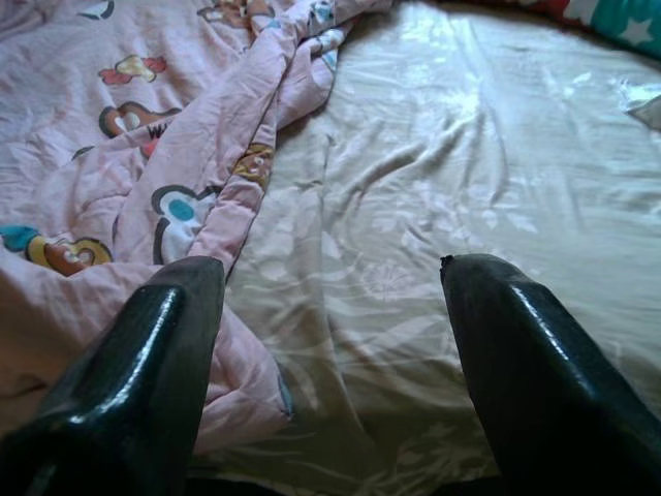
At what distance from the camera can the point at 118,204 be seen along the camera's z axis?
42.2 centimetres

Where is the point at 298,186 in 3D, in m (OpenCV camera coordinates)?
(-0.039, -0.074, 0.535)

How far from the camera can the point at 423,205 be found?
1.782 ft

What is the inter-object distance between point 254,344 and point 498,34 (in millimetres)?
925

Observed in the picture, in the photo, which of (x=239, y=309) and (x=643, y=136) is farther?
(x=643, y=136)

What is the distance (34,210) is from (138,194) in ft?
0.31

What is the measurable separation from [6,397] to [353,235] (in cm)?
35.5

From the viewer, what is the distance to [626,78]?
2.796ft

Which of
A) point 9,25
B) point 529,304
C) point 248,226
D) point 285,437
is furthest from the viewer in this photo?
point 9,25

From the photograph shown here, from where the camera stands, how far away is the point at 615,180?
2.040 feet

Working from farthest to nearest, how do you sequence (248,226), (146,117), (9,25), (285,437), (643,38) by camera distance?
(643,38) → (9,25) → (146,117) → (248,226) → (285,437)

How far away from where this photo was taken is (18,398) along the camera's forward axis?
0.33m

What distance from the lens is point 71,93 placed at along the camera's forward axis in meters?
0.60

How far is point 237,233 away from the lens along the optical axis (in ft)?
1.48

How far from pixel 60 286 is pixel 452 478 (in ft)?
1.51

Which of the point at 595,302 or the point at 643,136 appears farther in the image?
the point at 643,136

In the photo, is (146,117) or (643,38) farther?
(643,38)

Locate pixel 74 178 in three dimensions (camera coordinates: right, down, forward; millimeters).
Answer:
(-274, -71, 443)

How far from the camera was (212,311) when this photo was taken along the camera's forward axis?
0.09m

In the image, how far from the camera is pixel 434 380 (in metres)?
0.40

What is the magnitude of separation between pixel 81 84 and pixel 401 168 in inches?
19.34

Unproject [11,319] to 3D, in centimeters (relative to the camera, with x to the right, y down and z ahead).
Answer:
(-24.1, 5.8, 31.4)

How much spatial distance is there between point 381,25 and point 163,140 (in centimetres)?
65.7
